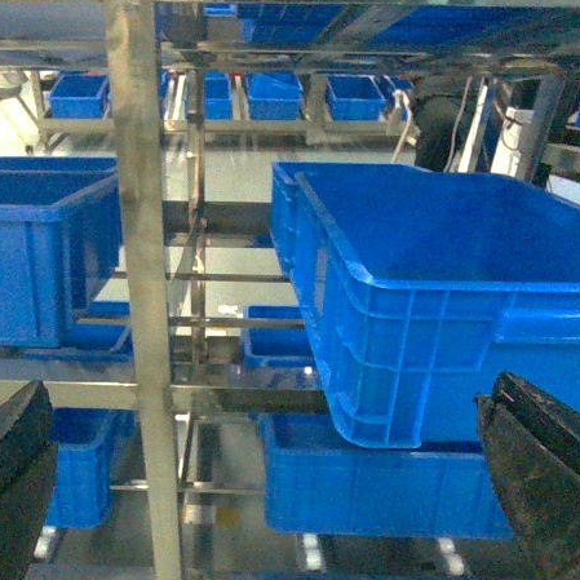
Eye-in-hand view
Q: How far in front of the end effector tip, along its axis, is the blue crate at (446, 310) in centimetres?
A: Around 25.7 cm to go.
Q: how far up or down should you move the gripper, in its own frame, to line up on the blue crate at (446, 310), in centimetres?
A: Move the gripper 15.2 cm down.
